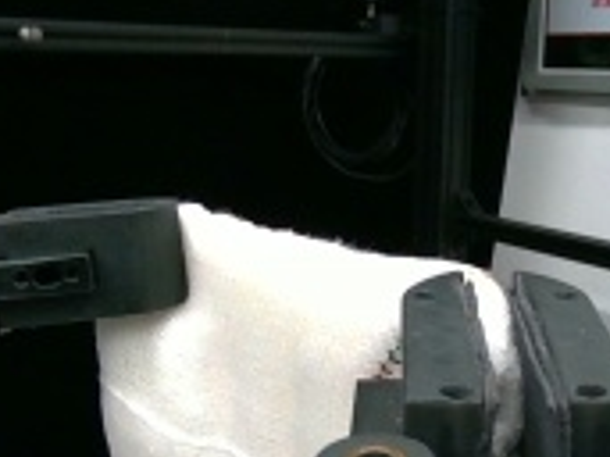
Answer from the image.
Prompt: what is distance of the cloth seen at column 255, row 380 to the camera
In centimeters, please.
Response: about 17 centimetres

Prompt: I want to know how far pixel column 394, row 126 is from the camera. In centimeters, please.
Response: about 152 centimetres

Prompt: How far away does pixel column 90, row 444 sit from the point where this was shot (centimeters)?
Response: about 151 centimetres

Prompt: What's the as-the-crow-flies distance from the cloth seen at column 255, row 380 to pixel column 394, row 126 (centimeters)?
Response: about 138 centimetres

Prompt: what is distance of pixel column 94, row 315 to the camera
In centimeters, please.
Response: about 18 centimetres

